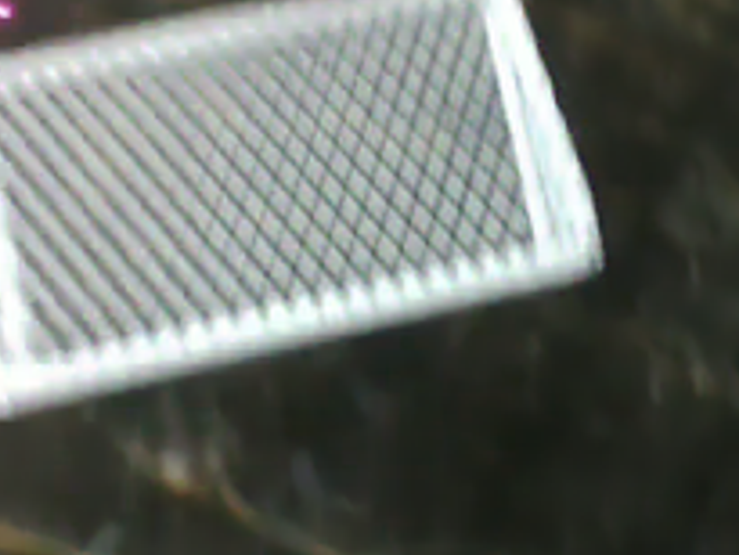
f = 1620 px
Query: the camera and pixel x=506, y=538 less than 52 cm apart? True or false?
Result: true
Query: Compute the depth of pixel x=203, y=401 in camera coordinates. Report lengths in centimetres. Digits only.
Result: 34.6
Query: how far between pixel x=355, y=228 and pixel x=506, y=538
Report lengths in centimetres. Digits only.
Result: 7.4
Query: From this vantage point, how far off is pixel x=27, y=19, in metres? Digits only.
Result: 0.342
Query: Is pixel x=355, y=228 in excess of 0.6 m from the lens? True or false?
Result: false
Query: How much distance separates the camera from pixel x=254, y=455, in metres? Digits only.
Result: 0.346
